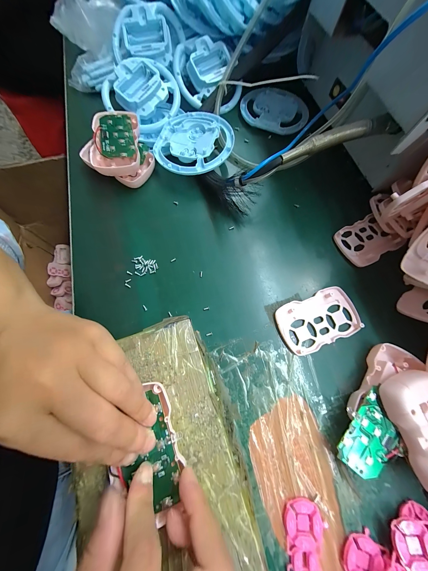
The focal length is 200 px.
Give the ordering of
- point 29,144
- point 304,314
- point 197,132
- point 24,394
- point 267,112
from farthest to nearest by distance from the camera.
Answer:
point 29,144 > point 267,112 > point 197,132 > point 304,314 > point 24,394

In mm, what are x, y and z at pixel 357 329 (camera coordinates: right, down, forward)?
(156, 48, 216)

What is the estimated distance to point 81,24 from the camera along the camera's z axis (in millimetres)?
319

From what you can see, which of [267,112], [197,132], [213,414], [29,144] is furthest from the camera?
[29,144]

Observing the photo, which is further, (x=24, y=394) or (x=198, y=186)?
(x=198, y=186)

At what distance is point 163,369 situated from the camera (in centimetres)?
17.9

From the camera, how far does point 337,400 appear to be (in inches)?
7.81

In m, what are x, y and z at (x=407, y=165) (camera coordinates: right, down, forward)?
(0.219, -0.137, 0.226)

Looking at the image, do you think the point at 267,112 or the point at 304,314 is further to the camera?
the point at 267,112

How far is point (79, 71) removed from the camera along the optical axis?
294 mm

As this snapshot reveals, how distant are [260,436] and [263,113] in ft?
1.40

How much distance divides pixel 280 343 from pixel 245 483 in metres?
0.12

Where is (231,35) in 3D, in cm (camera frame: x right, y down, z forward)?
(2.6, -37.2, 29.7)

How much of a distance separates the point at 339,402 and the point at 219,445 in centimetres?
12.6

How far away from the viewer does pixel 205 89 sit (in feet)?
0.97

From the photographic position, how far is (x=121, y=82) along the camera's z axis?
0.27 meters

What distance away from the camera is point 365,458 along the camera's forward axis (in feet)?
0.56

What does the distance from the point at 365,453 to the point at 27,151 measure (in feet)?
5.96

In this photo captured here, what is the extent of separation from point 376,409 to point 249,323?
0.13 metres

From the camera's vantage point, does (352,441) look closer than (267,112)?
Yes

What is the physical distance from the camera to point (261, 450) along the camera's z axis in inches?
7.22

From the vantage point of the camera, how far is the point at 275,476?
0.586ft

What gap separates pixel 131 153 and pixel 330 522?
41.8cm
